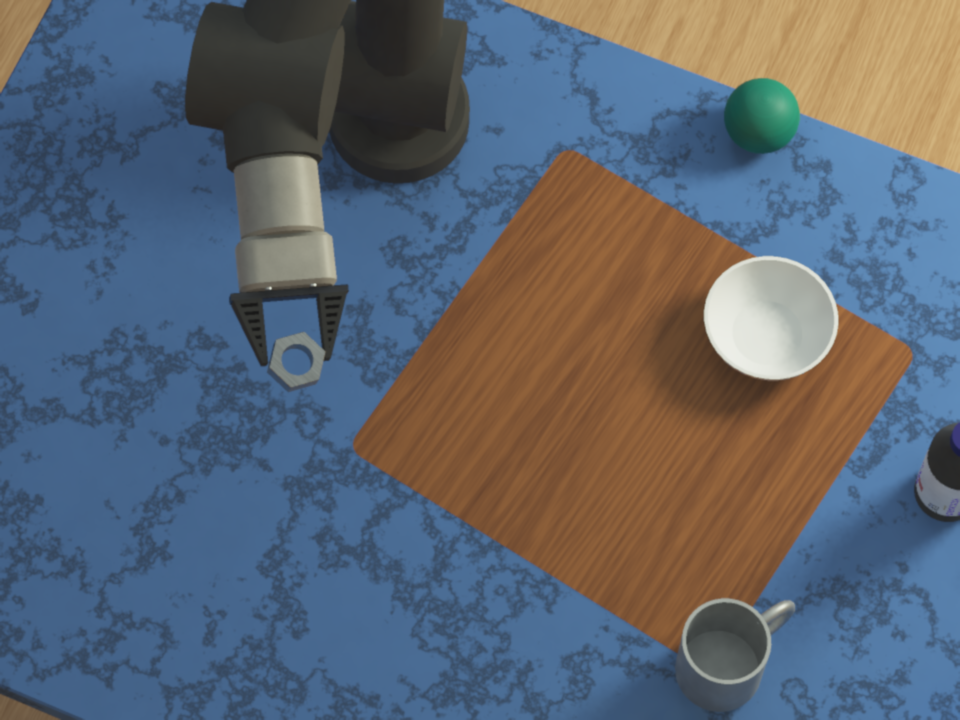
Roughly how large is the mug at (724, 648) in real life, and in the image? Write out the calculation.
True size ≈ 9.5 cm
Edges: (698, 705), (746, 604)
Size in pixels = √((746 − 698)² + (705 − 604)²) = 112 px
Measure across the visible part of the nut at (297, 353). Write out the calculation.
True size ≈ 4.7 cm
Edges: (288, 391), (303, 332)
Size in pixels = √((303 − 288)² + (391 − 332)²) = 61 px
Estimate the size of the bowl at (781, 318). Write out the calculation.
True size ≈ 11.2 cm
Edges: (705, 318), (837, 318)
Size in pixels = 837 − 705 = 132 px
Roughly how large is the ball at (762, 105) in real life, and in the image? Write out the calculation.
True size ≈ 6.5 cm
Edges: (762, 78), (762, 153)
Size in pixels = 153 − 78 = 75 px
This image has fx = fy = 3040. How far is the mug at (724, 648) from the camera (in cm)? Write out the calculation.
Distance from the camera = focal length × true size / size in pixels = 3040 × 9.5 / 112 = 257.9 cm
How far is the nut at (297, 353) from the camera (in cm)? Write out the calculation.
Distance from the camera = focal length × true size / size in pixels = 3040 × 4.7 / 61 = 234.2 cm
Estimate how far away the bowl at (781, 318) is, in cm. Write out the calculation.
Distance from the camera = focal length × true size / size in pixels = 3040 × 11.2 / 132 = 257.9 cm
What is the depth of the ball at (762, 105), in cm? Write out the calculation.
Distance from the camera = focal length × true size / size in pixels = 3040 × 6.5 / 75 = 263.5 cm
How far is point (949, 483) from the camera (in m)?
2.480
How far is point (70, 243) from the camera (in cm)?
264.7
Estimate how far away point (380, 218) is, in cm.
266.0
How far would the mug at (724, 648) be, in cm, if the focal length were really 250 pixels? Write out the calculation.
Distance from the camera = focal length × true size / size in pixels = 250 × 9.5 / 112 = 21.2 cm
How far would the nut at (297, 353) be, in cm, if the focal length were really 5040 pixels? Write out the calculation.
Distance from the camera = focal length × true size / size in pixels = 5040 × 4.7 / 61 = 388.3 cm
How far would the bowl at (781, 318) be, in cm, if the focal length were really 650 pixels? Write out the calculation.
Distance from the camera = focal length × true size / size in pixels = 650 × 11.2 / 132 = 55.2 cm
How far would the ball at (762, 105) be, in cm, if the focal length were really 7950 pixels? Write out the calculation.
Distance from the camera = focal length × true size / size in pixels = 7950 × 6.5 / 75 = 689.0 cm
